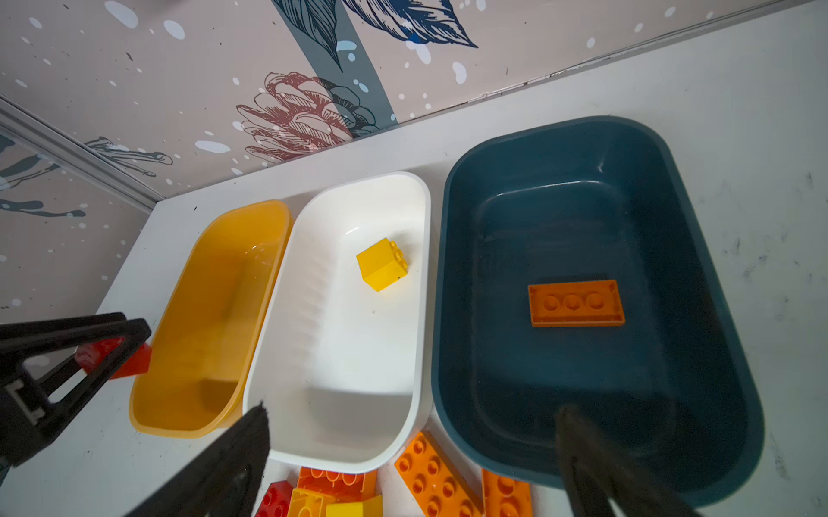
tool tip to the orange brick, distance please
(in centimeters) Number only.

18.9

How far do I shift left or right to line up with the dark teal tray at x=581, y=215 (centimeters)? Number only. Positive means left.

-15.6

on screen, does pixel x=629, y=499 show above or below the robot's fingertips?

below

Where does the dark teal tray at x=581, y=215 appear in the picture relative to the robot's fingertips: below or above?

above

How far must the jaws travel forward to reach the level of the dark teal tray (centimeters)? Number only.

19.5

